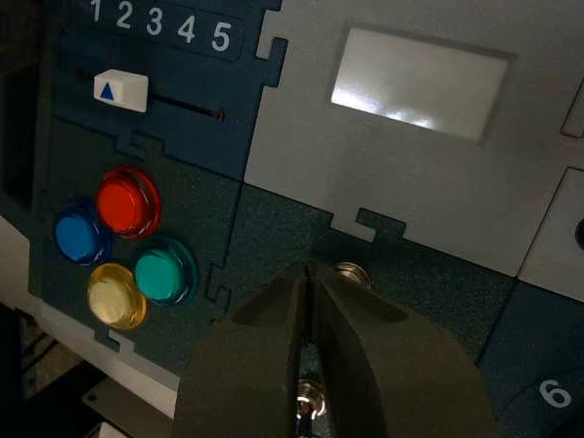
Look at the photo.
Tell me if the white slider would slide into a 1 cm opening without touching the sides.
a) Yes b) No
b)
